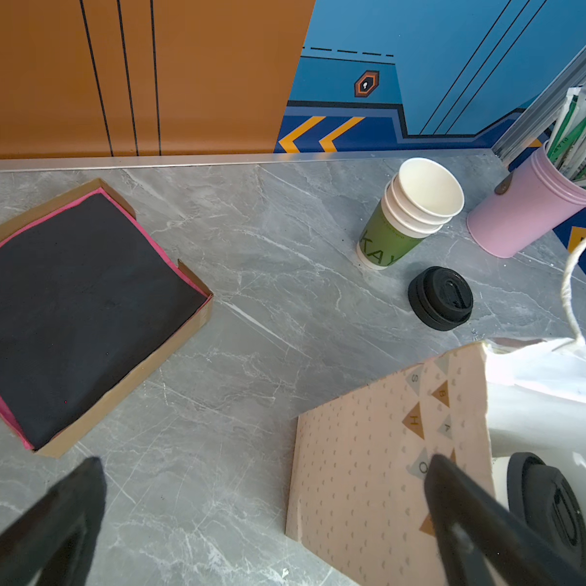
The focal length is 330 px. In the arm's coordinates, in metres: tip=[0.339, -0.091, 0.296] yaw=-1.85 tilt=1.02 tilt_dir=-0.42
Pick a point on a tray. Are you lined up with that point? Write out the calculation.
Tray: pixel (135, 380)
Where the gripper would land if lowered vertically: (204, 490)
Offset right in the image ≈ -0.080 m
Offset up in the image ≈ 0.089 m
Image right, in the arm's axes = (cos(yaw), sin(yaw)) = (cos(-1.85), sin(-1.85)) = (-0.276, -0.961)
Image up, in the arm's axes = (-sin(yaw), cos(yaw)) = (0.961, -0.276)
Move = offset right × image right + offset up × image up = -0.080 × (-0.276, -0.961) + 0.089 × (0.961, -0.276) = (0.108, 0.052) m
Target = tip + move = (0.339, -0.091) + (0.108, 0.052) = (0.447, -0.039) m
Length of the move = √(0.108² + 0.052²) = 0.120 m
Lined up (within 0.02 m)? 0.120 ≥ 0.02, so no
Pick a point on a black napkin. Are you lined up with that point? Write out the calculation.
Black napkin: pixel (59, 309)
Where the gripper would land if lowered vertically: (204, 490)
Offset right in the image ≈ -0.163 m
Offset up in the image ≈ 0.149 m
Image right, in the arm's axes = (cos(yaw), sin(yaw)) = (cos(-1.85), sin(-1.85)) = (-0.276, -0.961)
Image up, in the arm's axes = (-sin(yaw), cos(yaw)) = (0.961, -0.276)
Move = offset right × image right + offset up × image up = -0.163 × (-0.276, -0.961) + 0.149 × (0.961, -0.276) = (0.188, 0.116) m
Target = tip + move = (0.339, -0.091) + (0.188, 0.116) = (0.527, 0.025) m
Length of the move = √(0.188² + 0.116²) = 0.221 m
Lined up (within 0.02 m)? 0.221 ≥ 0.02, so no
